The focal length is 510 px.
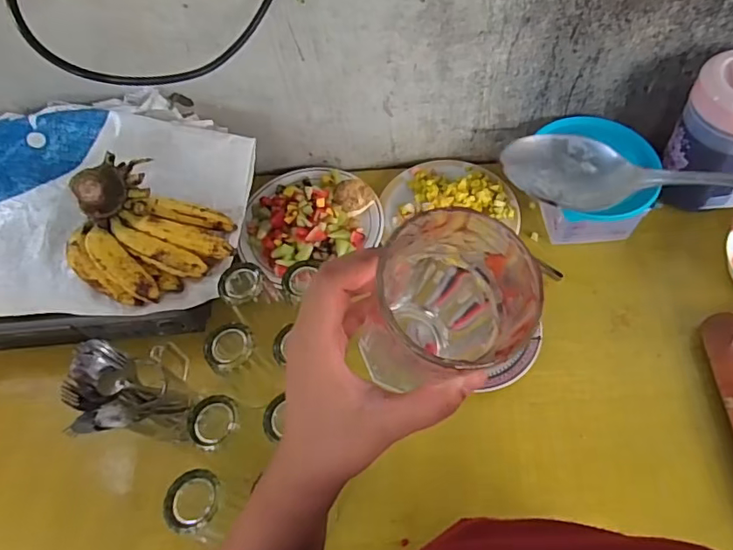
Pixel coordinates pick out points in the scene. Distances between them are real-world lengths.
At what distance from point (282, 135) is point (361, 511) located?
53.8 cm

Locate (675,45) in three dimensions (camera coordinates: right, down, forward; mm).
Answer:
(426, -315, 648)

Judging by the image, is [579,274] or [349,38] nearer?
[349,38]

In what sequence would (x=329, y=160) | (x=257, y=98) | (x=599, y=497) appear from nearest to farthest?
(x=599, y=497)
(x=257, y=98)
(x=329, y=160)

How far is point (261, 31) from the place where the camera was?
644 mm

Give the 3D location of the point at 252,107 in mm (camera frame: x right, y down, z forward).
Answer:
(-164, -249, 756)

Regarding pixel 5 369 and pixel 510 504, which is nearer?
pixel 510 504

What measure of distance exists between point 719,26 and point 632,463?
1.897 feet

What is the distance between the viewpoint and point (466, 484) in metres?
0.625

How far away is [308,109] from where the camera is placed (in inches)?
30.25

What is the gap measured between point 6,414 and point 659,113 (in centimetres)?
102.0

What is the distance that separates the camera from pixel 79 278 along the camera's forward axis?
67.6 cm

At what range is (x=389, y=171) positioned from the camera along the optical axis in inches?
34.67

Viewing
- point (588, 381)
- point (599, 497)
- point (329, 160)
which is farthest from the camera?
point (329, 160)

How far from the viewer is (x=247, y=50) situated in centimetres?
67.0

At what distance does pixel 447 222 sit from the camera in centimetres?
26.1

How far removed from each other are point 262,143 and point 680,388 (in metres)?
0.693

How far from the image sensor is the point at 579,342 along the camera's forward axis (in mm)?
687

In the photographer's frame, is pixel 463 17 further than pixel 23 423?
No

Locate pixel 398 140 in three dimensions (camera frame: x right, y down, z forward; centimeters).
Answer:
(5.5, -22.3, 82.8)

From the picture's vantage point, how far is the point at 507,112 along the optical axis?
0.766 metres

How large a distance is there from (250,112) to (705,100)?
63.4 cm

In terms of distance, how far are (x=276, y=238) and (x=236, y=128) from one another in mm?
181
